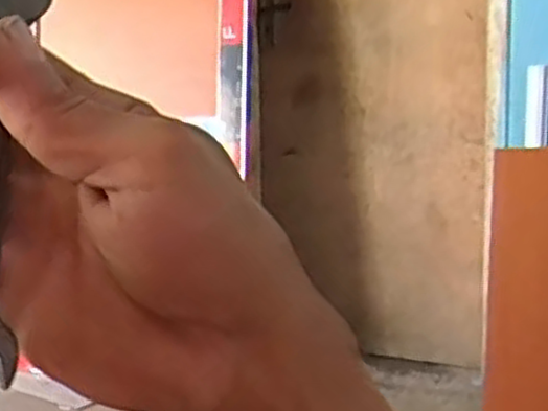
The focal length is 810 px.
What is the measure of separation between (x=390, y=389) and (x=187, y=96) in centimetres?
99.1

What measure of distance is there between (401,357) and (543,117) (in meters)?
0.794

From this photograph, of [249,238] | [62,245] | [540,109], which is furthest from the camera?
[540,109]

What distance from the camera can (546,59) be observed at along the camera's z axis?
2061 millimetres

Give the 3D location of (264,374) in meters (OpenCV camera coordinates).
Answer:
(-0.003, 0.052, 0.246)

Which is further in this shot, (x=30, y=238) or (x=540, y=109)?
(x=540, y=109)

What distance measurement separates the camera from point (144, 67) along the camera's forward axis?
90.22 inches

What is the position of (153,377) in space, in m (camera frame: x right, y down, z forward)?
(-0.035, 0.050, 0.233)

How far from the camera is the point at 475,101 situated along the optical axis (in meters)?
2.115

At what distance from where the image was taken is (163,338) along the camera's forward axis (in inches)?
9.20

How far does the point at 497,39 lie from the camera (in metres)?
2.055

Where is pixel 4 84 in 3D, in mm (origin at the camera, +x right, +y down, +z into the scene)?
(-74, -33, 219)

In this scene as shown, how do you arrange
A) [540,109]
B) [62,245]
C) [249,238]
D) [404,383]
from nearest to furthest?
1. [249,238]
2. [62,245]
3. [540,109]
4. [404,383]

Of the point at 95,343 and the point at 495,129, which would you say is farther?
the point at 495,129

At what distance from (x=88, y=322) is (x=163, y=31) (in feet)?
6.781

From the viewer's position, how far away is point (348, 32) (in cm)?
223.1

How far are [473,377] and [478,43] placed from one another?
89.0 centimetres

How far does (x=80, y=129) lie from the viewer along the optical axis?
0.218 metres

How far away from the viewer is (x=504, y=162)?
6.287 feet

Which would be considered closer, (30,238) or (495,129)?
(30,238)

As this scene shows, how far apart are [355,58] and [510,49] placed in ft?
1.357

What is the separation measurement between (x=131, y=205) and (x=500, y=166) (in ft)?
5.949

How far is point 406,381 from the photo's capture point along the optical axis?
2284 millimetres
